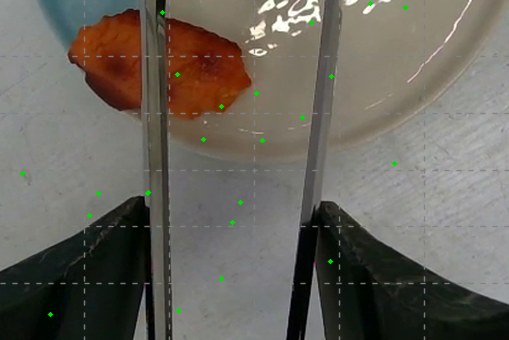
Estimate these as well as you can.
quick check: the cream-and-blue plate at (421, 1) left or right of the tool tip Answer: Right.
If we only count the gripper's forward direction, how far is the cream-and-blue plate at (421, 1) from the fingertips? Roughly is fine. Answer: 94 millimetres.
